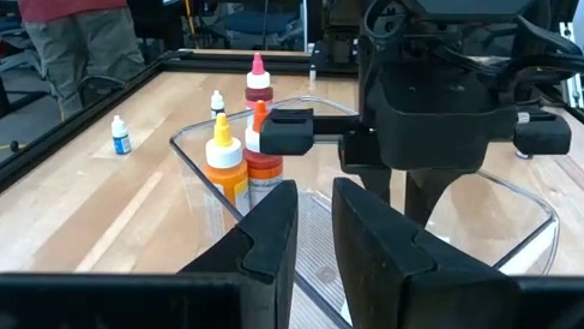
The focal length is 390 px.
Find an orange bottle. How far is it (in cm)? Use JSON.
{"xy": [226, 166], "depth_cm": 30.1}
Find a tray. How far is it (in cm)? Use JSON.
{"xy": [511, 240], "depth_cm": 34.1}
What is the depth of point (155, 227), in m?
0.359
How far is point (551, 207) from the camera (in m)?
0.383
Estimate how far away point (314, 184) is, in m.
0.425
